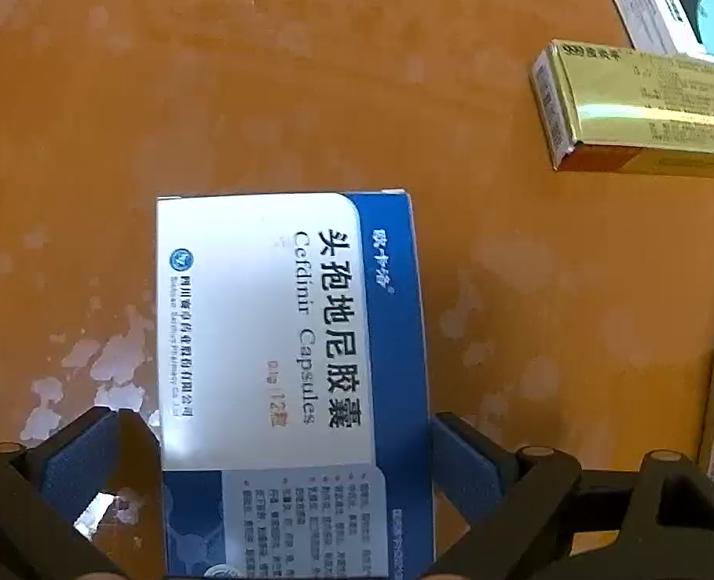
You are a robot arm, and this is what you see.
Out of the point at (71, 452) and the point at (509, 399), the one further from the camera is the point at (509, 399).
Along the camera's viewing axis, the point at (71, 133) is 6 in out.
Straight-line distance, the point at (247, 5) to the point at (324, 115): 2 in.
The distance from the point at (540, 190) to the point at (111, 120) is 5 in.
